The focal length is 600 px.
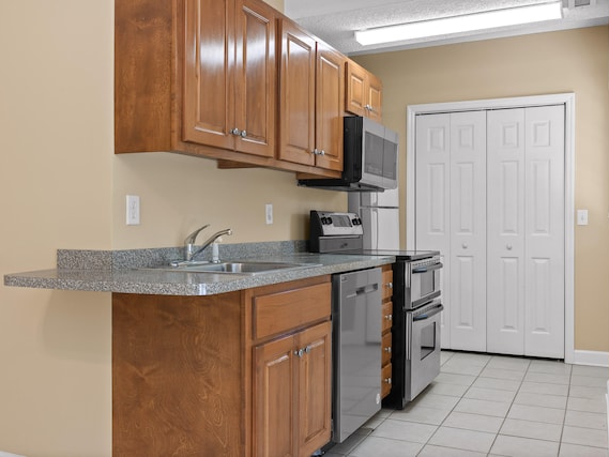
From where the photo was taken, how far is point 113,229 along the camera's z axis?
2.30 meters

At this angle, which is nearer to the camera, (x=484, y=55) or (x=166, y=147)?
(x=166, y=147)

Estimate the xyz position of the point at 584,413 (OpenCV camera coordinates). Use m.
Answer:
(1.61, 1.06, 3.46)

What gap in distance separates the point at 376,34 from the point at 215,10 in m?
2.27

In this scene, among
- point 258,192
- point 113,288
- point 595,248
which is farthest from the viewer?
point 595,248

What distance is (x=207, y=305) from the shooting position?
7.00 feet

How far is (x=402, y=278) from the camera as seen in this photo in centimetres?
356

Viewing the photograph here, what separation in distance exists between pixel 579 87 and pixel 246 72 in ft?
10.5

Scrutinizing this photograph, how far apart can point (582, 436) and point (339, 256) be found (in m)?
1.56

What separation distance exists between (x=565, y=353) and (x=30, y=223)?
4033 millimetres

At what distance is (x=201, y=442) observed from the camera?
2.13 meters

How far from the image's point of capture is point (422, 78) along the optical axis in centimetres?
524

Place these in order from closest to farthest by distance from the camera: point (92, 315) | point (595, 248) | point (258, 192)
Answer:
point (92, 315) → point (258, 192) → point (595, 248)

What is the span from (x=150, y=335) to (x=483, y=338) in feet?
11.6

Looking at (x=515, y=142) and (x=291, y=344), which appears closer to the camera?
(x=291, y=344)

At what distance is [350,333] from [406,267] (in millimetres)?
829

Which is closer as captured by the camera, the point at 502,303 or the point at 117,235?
the point at 117,235

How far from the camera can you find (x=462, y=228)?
201 inches

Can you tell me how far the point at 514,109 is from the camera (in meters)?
4.92

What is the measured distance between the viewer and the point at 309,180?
12.7 ft

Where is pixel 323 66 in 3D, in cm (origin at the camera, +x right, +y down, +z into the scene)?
(11, -92, 342)

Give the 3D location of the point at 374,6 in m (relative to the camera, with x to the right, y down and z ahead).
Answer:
(0.45, -1.42, 3.87)

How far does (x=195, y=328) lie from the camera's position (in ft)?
7.04
